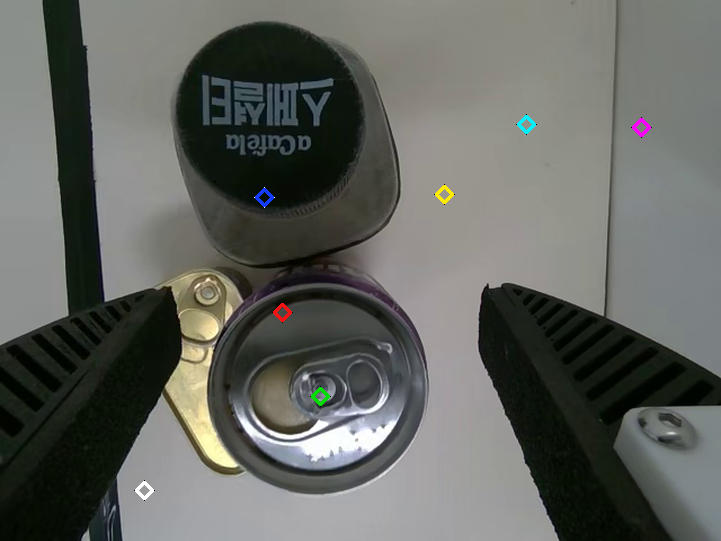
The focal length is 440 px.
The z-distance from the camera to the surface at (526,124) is 26 cm.
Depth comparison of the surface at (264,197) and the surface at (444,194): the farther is the surface at (444,194).
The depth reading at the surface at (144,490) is 26 cm.
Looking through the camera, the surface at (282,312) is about 11 cm away.
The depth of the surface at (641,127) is 25 cm.
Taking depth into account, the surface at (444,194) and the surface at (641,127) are 12 cm apart.
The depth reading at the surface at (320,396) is 11 cm.
